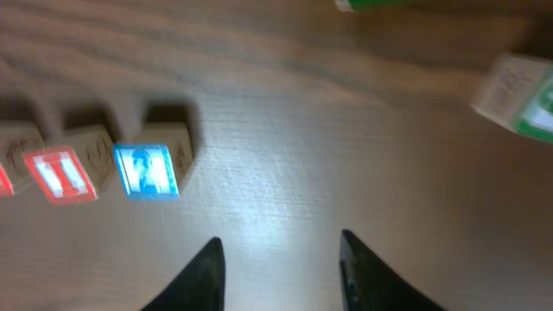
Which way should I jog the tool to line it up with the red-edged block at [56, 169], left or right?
Left.
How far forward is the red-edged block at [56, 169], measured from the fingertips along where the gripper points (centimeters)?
5.9 cm.
